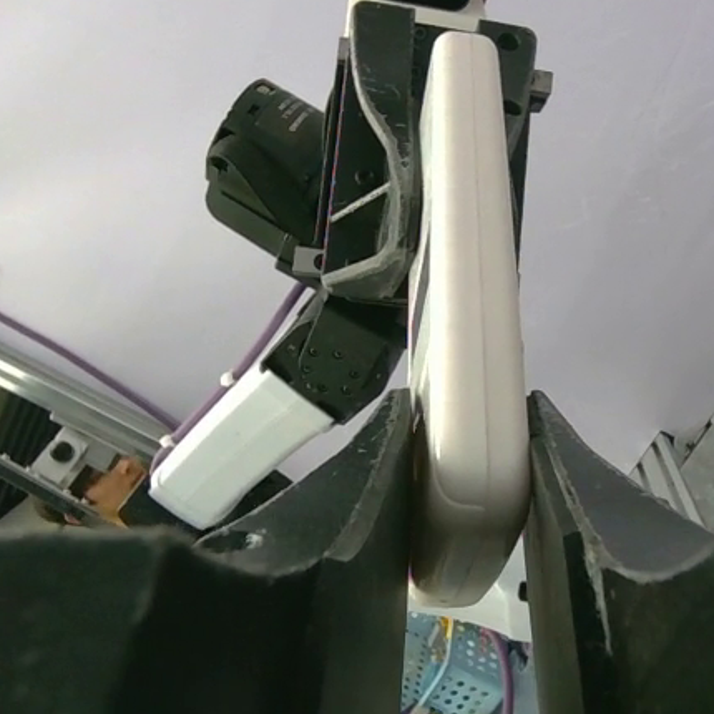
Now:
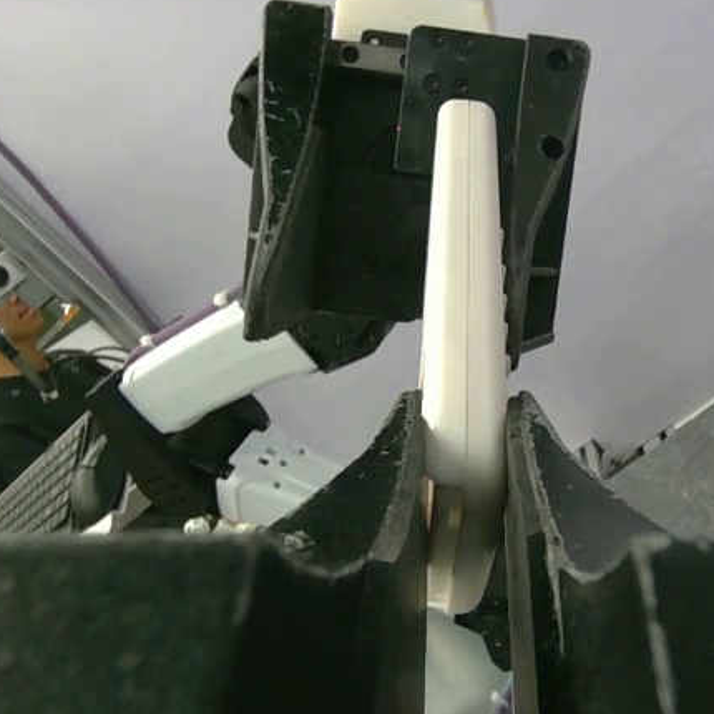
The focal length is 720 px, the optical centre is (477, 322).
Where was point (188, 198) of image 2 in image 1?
[203, 326]
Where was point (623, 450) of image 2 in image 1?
[693, 431]
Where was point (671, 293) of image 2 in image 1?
[683, 259]
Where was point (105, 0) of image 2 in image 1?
[79, 178]
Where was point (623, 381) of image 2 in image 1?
[669, 362]
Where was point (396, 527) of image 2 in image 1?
on the gripper
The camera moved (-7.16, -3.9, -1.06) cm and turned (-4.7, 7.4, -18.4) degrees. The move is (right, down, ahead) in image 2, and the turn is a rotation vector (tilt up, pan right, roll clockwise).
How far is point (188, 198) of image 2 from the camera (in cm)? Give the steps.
In image 1: (203, 326)
Lens distortion: small
Corrected for the turn = (203, 326) rotated by (4.7, -7.4, 18.4) degrees = (113, 158)
Disparity in x = 113 − 188 = -75 px
Pixels from centre = 113 − 477 = -364 px
Depth = (focal length × move right − pixels from centre × move ahead) / disparity = (720 × (-7.16) − (-364) × (-1.06)) / (-75) = (-5155.2 − 385.84) / (-75) = -5541.04 / (-75) = 73.9 cm
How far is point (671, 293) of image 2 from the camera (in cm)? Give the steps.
In image 1: (683, 259)
Lens distortion: small
Corrected for the turn = (683, 259) rotated by (4.7, -7.4, 18.4) degrees = (606, 255)
Disparity in x = 606 − 671 = -65 px
Pixels from centre = 606 − 477 = 129 px
Depth = (focal length × move right − pixels from centre × move ahead) / disparity = (720 × (-7.16) − 129 × (-1.06)) / (-65) = (-5155.2 − (-136.74)) / (-65) = -5018.46 / (-65) = 77.2 cm
